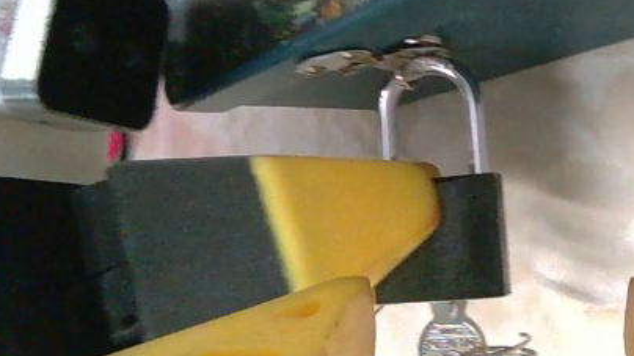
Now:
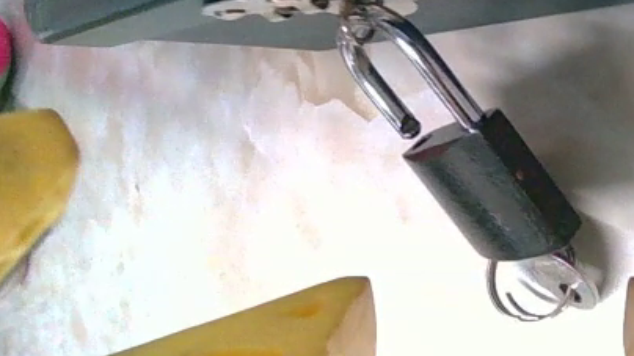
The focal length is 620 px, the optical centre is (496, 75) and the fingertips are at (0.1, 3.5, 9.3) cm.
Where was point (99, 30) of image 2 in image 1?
[221, 94]
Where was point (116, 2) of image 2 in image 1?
[236, 71]
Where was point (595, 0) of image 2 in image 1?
[577, 49]
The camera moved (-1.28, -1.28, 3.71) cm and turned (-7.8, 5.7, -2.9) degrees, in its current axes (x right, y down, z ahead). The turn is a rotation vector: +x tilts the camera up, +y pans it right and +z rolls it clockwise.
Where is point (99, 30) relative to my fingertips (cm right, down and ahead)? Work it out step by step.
In image 1: (221, 94)
Lens distortion: small
Corrected for the turn = (221, 94) rotated by (7.8, -5.7, 2.9) degrees = (143, -8)
Parallax in x = 143 - 99 = 44 px
Pixels from centre = 143 - 496 = -353 px
Depth = (focal length * move right - pixels from centre * move ahead) / parallax = (620 * (-1.28) - (-353) * 3.71) / 44 = (-793.6 - (-1309.63)) / 44 = 516.03 / 44 = 11.7 cm
Right of the camera = (x - centre x) * depth / focal length = (99 - 496) * 11.7 / 620 = -7.5 cm
Down from the camera = (y - centre y) * depth / focal length = (30 - 75) * 11.7 / 620 = -0.8 cm
Offset = (right, down, depth) - fingertips = (-7.5, -0.8, 11.7) - (0.1, 3.5, 9.3) = (-7.6, -4.3, 2.4) cm
Would the fingertips close on that exact spot? no
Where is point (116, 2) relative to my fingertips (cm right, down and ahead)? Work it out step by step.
In image 1: (236, 71)
Lens distortion: small
Corrected for the turn = (236, 71) rotated by (7.8, -5.7, 2.9) degrees = (159, -32)
Parallax in x = 159 - 116 = 43 px
Pixels from centre = 159 - 496 = -337 px
Depth = (focal length * move right - pixels from centre * move ahead) / parallax = (620 * (-1.28) - (-337) * 3.71) / 43 = (-793.6 - (-1250.27)) / 43 = 456.67 / 43 = 10.6 cm
Right of the camera = (x - centre x) * depth / focal length = (116 - 496) * 10.6 / 620 = -6.5 cm
Down from the camera = (y - centre y) * depth / focal length = (2 - 75) * 10.6 / 620 = -1.2 cm
Offset = (right, down, depth) - fingertips = (-6.5, -1.2, 10.6) - (0.1, 3.5, 9.3) = (-6.6, -4.7, 1.3) cm
Would the fingertips close on that exact spot? no
